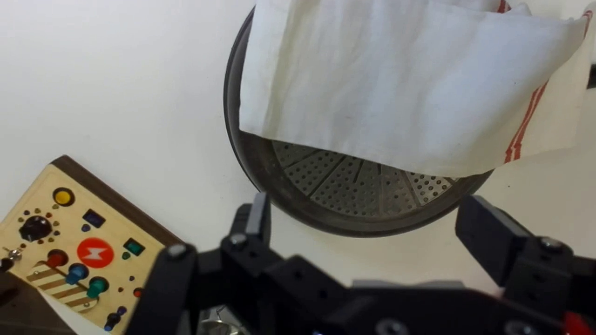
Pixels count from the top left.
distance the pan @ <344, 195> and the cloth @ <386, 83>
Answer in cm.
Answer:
11.6 cm
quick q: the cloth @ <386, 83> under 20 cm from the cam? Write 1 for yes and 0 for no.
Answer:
0
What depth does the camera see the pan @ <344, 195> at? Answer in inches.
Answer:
13.6 in
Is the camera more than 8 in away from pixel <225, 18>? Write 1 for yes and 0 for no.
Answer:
1
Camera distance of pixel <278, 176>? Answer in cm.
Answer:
34.1 cm
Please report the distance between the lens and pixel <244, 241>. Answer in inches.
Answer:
4.4 in
